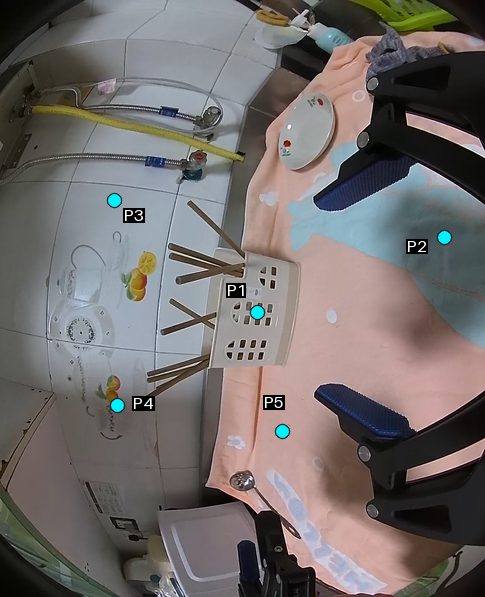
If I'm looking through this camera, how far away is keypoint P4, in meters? Approx. 0.397 meters
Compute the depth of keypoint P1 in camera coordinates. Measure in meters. Approx. 0.370 meters
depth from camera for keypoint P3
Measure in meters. Approx. 0.373 meters
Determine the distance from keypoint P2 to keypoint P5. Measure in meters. Approx. 0.408 meters
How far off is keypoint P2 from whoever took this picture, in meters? Approx. 0.168 meters
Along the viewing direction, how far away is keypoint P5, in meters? Approx. 0.383 meters
